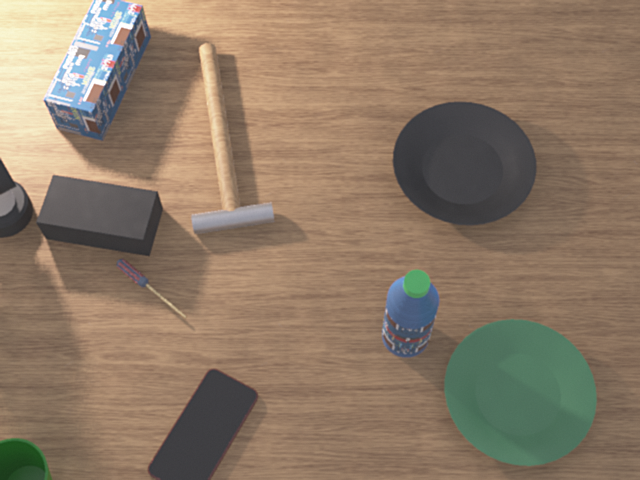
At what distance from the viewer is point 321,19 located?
1480 millimetres

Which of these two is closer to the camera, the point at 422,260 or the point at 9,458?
the point at 9,458

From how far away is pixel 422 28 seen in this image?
4.830 feet

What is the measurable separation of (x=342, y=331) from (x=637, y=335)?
1.259ft

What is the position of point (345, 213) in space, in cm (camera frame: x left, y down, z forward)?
(-3.5, -3.7, 133.3)

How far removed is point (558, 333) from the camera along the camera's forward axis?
4.049ft

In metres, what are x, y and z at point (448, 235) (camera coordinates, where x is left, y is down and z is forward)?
(-0.176, -0.006, 1.317)

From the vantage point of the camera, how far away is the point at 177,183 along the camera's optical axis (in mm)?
1355

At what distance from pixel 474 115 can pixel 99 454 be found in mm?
692

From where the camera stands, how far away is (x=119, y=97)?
1404mm

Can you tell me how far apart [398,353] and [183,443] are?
0.959 feet

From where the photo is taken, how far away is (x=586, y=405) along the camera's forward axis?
1.196 metres

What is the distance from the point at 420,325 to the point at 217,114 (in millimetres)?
452

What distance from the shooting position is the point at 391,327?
1174 mm

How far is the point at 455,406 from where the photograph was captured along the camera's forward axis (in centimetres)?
119.6

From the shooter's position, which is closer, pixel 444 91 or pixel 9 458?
pixel 9 458

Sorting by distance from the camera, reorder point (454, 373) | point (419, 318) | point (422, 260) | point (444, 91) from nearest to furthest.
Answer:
1. point (419, 318)
2. point (454, 373)
3. point (422, 260)
4. point (444, 91)

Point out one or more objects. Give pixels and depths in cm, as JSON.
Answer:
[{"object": "box", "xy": [98, 68], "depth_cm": 135.1}, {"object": "phone", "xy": [204, 429], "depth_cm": 119.3}]
